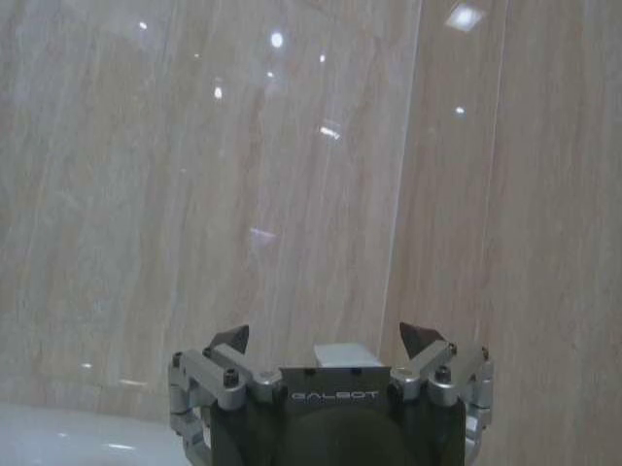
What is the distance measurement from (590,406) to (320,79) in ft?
1.758

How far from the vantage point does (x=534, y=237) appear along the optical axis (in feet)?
1.010

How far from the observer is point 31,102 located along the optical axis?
49.4 cm

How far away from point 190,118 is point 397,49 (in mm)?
435

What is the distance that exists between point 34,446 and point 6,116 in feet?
1.281

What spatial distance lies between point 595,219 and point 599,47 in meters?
0.119

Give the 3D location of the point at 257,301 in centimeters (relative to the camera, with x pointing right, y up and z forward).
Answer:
(-9.6, -8.1, 54.3)

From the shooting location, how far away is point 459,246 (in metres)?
0.417

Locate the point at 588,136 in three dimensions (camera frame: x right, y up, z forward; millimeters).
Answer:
(241, 67, 270)

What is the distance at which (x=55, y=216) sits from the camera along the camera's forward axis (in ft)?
1.603

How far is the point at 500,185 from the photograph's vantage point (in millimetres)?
363

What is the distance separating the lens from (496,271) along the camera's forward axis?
0.348 meters

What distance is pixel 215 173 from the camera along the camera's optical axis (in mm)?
546

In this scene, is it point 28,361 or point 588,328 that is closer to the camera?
point 588,328

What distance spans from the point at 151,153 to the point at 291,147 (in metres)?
0.239

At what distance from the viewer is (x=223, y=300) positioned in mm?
532

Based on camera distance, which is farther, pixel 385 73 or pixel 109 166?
pixel 385 73

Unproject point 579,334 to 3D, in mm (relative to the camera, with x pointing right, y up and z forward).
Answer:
(218, -59, 251)

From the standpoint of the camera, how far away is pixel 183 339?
1.689ft

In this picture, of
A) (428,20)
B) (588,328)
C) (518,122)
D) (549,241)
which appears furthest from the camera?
(428,20)

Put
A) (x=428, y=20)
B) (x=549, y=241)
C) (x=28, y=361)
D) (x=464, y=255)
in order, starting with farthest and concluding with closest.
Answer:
(x=428, y=20)
(x=28, y=361)
(x=464, y=255)
(x=549, y=241)

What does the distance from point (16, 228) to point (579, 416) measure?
28.04 inches

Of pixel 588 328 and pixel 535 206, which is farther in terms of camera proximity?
pixel 535 206
